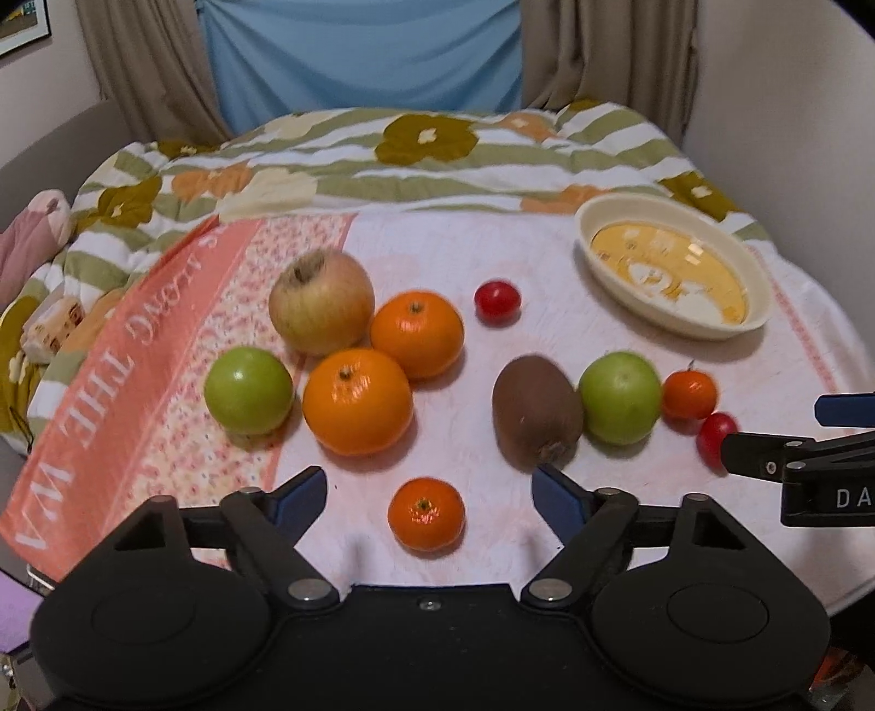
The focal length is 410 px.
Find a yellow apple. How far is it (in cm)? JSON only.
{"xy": [321, 301], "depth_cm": 24.1}
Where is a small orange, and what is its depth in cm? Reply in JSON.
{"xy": [427, 514], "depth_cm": 18.6}
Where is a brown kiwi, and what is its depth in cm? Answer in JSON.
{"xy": [537, 411], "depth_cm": 20.9}
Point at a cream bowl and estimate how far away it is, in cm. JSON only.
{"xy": [591, 219], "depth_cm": 35.0}
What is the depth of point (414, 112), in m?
0.969
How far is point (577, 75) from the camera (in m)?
0.947
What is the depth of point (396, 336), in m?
0.244
